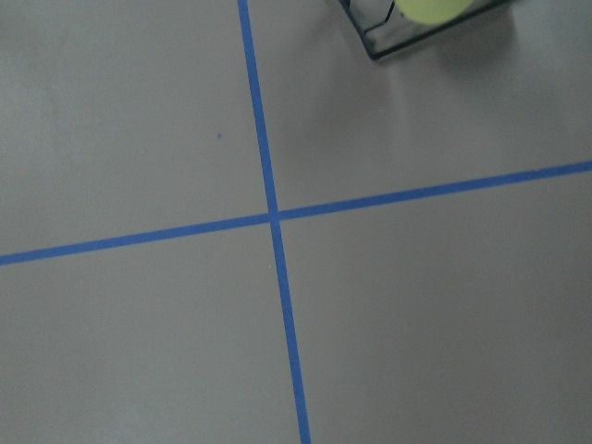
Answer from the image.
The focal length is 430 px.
The point at (45, 219): less than 0.22 meters from camera?
no
What is the true 3D distance from the point at (432, 104) to the point at (151, 186)? [m]
about 0.303 meters
What depth does the camera see the point at (544, 368) at? [m]
about 0.424 meters
Quick one: depth of the point at (98, 189)? [m]
about 0.452 meters
Quick check: how far is the point at (536, 279) from the point at (45, 219)? [m]
about 0.508 meters
Find the real distance, not the image one, between the point at (179, 425) and the point at (98, 189). [m]
about 0.258 meters
What distance is the point at (432, 104) from the camera at? [m]
about 0.440 meters
